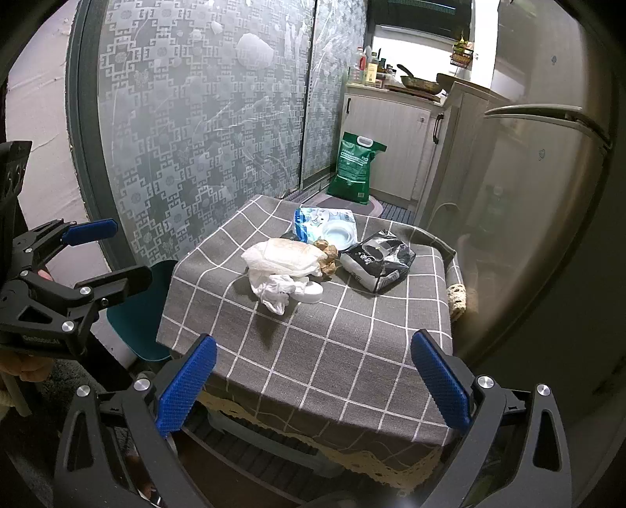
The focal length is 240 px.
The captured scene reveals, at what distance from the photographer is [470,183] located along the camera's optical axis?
38.2cm

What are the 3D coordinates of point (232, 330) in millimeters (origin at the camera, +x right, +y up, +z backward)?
(-69, -58, -194)

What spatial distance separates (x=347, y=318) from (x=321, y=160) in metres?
1.402

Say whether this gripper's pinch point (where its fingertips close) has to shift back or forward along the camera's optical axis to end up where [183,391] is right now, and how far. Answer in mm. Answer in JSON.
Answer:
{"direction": "back", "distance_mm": 58}

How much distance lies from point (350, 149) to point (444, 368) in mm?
1459

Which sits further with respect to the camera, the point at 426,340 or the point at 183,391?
the point at 426,340

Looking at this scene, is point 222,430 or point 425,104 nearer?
point 222,430

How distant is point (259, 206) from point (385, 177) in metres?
1.283

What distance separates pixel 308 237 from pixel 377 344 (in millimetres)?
149

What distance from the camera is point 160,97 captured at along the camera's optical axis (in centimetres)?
37.7

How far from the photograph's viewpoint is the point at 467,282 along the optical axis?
0.820 feet

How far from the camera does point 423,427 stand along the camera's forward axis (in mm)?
144

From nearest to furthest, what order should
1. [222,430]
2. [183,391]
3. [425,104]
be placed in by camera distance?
[183,391]
[222,430]
[425,104]

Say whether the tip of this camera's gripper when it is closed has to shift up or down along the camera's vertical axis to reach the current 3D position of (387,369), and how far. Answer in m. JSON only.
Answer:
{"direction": "down", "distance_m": 0.046}

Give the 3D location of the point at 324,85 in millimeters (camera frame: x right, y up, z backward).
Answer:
(64, 976, -1050)

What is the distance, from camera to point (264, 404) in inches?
7.18

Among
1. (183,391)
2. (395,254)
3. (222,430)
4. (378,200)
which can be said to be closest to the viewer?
(183,391)

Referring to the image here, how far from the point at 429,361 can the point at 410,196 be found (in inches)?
59.19

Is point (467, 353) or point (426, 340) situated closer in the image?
point (426, 340)

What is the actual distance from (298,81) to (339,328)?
3.383 feet

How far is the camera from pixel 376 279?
0.760 ft

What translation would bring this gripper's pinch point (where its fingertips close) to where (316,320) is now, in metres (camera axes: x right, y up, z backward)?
(0.002, -0.010, -0.062)

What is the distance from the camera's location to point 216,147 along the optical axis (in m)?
0.625

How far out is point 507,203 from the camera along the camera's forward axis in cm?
18.3

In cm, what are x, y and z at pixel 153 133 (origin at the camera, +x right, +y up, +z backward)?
(-37.7, 30.8, -41.5)

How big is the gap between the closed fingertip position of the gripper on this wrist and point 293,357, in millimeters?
67

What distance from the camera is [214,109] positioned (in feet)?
1.779
